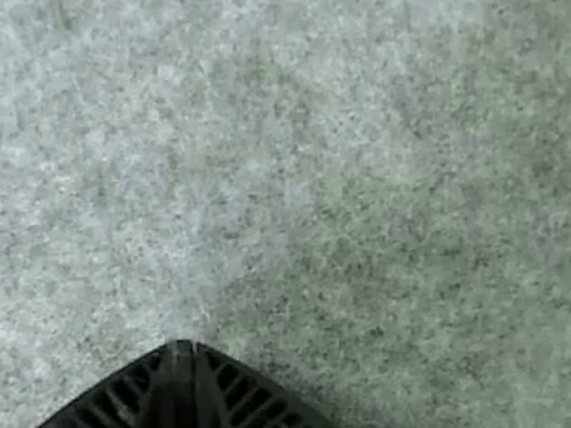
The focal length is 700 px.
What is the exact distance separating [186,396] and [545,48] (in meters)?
0.086

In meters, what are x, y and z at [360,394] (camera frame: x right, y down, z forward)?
(0.014, 0.033, 0.127)

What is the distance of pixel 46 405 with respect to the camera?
0.134 meters

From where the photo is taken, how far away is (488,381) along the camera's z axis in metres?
0.124

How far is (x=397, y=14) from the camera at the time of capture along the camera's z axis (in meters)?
0.132

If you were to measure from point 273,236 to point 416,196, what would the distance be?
0.027m

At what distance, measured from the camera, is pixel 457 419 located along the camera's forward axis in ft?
0.408

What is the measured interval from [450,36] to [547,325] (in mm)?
53

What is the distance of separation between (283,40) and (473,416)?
7.6 centimetres

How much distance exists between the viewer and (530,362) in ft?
0.407

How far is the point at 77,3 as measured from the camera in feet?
0.461

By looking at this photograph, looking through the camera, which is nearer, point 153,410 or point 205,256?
point 153,410

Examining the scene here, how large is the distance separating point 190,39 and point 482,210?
63mm

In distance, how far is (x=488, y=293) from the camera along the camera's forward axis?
126 millimetres

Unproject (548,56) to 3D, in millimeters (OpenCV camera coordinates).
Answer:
(45, -27, 128)

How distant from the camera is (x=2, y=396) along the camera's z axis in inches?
5.33

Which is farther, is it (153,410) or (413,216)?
(413,216)

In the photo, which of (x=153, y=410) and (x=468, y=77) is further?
(x=468, y=77)

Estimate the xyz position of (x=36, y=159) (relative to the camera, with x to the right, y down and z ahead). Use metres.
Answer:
(-0.050, -0.011, 0.139)

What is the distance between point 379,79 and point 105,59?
54mm

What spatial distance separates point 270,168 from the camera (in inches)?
5.22
